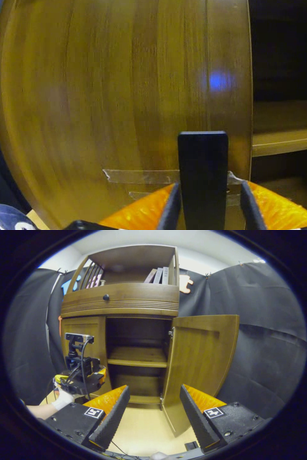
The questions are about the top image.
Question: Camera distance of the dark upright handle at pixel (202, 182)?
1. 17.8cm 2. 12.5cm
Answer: 2

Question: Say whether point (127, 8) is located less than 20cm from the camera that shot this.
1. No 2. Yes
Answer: 2

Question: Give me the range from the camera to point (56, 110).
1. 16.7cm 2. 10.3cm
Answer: 1

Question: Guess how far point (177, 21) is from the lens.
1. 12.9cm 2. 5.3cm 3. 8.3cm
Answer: 1

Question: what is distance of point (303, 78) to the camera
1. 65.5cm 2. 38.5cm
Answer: 2

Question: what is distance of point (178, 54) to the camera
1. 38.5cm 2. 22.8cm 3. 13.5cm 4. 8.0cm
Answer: 3

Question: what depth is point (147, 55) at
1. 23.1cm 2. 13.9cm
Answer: 2

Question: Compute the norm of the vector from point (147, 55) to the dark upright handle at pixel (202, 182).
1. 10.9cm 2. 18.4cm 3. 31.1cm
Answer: 1

